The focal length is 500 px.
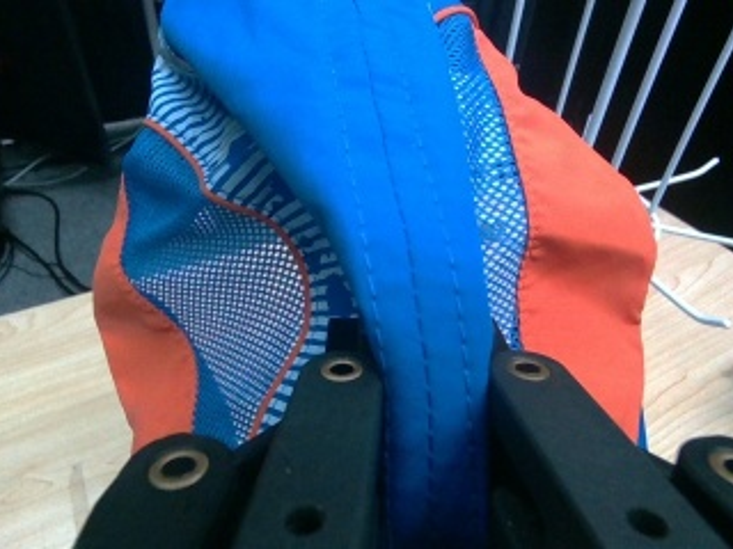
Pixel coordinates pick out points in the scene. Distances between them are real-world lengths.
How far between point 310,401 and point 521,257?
0.221 feet

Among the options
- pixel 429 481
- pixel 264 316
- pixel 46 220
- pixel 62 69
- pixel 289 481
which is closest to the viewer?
pixel 289 481

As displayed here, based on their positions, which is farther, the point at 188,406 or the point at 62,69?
the point at 62,69

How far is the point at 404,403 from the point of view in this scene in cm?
7.5

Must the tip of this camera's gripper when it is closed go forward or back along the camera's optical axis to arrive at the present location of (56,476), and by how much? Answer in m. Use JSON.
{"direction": "forward", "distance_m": 0.241}

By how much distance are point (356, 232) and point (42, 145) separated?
1949mm

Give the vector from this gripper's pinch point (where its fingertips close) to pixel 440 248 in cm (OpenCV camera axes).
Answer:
(0.3, -0.6, -3.4)

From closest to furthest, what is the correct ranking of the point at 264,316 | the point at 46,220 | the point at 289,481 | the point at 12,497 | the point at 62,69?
the point at 289,481 < the point at 264,316 < the point at 12,497 < the point at 62,69 < the point at 46,220

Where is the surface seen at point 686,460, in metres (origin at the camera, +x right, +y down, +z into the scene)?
(0.038, 0.022, 0.059)

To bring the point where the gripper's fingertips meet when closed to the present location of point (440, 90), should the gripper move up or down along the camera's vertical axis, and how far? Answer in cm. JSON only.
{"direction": "up", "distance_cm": 3.3}

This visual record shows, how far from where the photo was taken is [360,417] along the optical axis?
2.57 inches

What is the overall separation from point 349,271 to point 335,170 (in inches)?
0.66

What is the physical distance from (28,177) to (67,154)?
0.679ft

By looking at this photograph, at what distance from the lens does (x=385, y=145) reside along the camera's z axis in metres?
0.08

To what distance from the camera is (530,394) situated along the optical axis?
7.1 cm

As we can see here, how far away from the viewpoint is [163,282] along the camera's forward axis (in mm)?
130

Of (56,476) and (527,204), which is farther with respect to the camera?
(56,476)

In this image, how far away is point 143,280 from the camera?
0.13 meters

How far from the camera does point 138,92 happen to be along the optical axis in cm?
185.4

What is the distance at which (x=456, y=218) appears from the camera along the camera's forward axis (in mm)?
79

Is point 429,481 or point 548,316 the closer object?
point 429,481

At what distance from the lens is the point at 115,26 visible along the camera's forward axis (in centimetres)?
167.6

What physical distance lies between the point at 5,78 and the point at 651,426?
1875 mm

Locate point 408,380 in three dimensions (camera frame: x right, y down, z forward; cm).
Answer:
(0.6, 1.6, 7.5)

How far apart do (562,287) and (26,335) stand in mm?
487

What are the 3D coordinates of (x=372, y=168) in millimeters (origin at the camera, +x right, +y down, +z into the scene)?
(1, -17, 81)

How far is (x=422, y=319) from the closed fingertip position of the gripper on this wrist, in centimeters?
3.6
